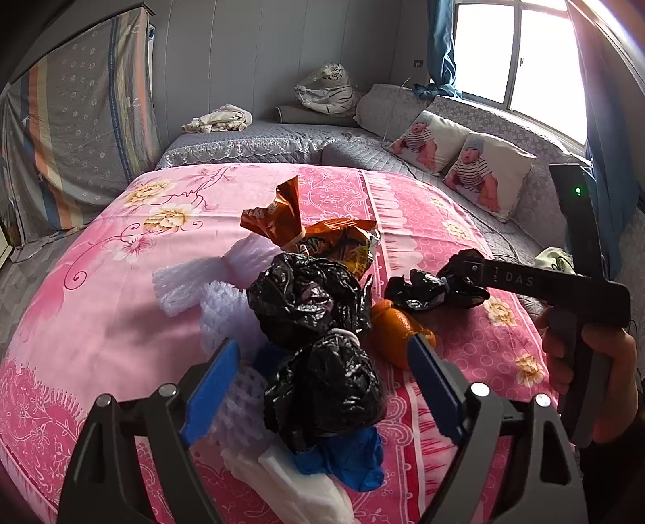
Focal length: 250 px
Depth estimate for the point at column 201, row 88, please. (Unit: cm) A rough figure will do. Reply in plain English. Roughly 148 cm from the viewpoint.
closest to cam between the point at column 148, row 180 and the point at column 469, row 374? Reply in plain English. The point at column 469, row 374 is closer.
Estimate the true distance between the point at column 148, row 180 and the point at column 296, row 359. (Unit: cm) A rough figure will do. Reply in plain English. 54 cm
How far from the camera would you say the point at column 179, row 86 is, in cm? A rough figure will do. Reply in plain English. Depth: 138 cm.
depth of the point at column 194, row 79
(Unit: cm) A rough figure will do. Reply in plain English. Maybe 139 cm.
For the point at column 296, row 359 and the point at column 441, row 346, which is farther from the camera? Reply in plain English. It's the point at column 441, row 346.
